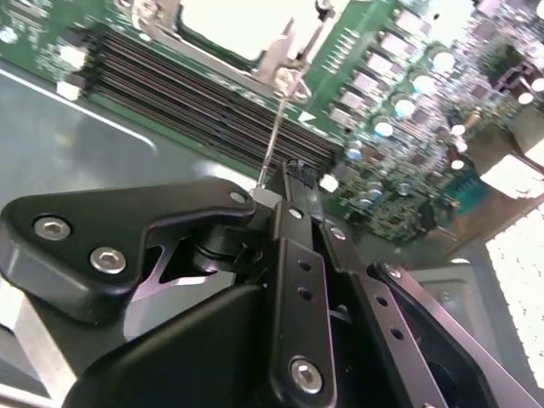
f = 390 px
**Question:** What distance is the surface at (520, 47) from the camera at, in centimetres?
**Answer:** 17.0 cm

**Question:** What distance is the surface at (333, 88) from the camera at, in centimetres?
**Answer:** 19.4 cm

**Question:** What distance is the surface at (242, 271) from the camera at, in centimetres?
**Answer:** 11.0 cm

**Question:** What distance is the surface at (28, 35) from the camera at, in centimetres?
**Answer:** 19.4 cm

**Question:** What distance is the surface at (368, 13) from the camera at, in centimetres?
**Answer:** 16.8 cm

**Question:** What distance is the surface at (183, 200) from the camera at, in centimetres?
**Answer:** 9.8 cm

